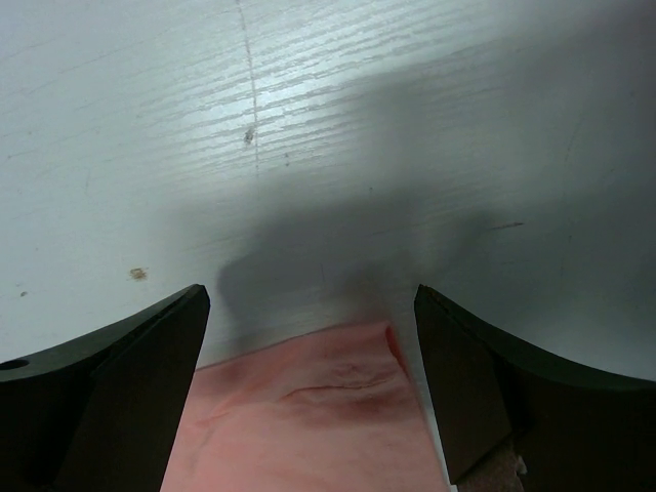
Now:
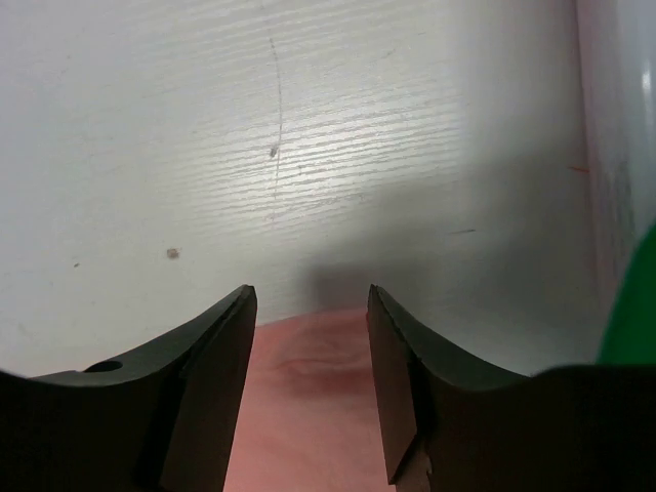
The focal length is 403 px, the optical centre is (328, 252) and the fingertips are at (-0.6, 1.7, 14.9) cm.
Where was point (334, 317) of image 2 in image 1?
[347, 335]
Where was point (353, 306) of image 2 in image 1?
[370, 321]
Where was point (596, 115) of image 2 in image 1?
out of view
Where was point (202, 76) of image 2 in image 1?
[137, 35]
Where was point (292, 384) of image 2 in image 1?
[300, 412]
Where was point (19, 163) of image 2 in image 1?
out of view
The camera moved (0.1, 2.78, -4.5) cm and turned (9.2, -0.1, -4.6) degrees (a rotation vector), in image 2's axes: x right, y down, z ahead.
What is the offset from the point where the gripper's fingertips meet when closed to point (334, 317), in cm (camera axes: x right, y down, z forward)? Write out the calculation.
Same point in image 1: (347, 335)
Lens distortion: small
Corrected for the turn = (347, 335) rotated by (-9.2, 0.1, 4.6) degrees = (339, 407)
Shift in y = 407 - 317 = 90 px
Pixels from centre = 407 - 252 = 155 px
Depth = (focal length * move down - pixels from centre * move ahead) / shift = (403 * 2.78 - 155 * (-4.5)) / 90 = (1120.34 - (-697.5)) / 90 = 1817.84 / 90 = 20.2 cm
Right of the camera = (x - centre x) * depth / focal length = (334 - 328) * 20.2 / 403 = 0.3 cm
Down from the camera = (y - centre y) * depth / focal length = (317 - 252) * 20.2 / 403 = 3.3 cm
From the fingertips = (right, down, depth) - fingertips = (0.3, 3.3, 20.2) - (-0.6, 1.7, 14.9) = (0.9, 1.6, 5.3) cm
Between the fingers? no
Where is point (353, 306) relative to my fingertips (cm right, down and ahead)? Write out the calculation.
Same point in image 1: (370, 321)
Lens distortion: small
Corrected for the turn = (370, 321) rotated by (-9.2, 0.1, 4.6) degrees = (364, 393)
Shift in y = 393 - 306 = 87 px
Pixels from centre = 393 - 252 = 141 px
Depth = (focal length * move down - pixels from centre * move ahead) / shift = (403 * 2.78 - 141 * (-4.5)) / 87 = (1120.34 - (-634.5)) / 87 = 1754.84 / 87 = 20.2 cm
Right of the camera = (x - centre x) * depth / focal length = (353 - 328) * 20.2 / 403 = 1.3 cm
Down from the camera = (y - centre y) * depth / focal length = (306 - 252) * 20.2 / 403 = 2.7 cm
From the fingertips = (right, down, depth) - fingertips = (1.3, 2.7, 20.2) - (-0.6, 1.7, 14.9) = (1.9, 1.0, 5.3) cm
Between the fingers? no
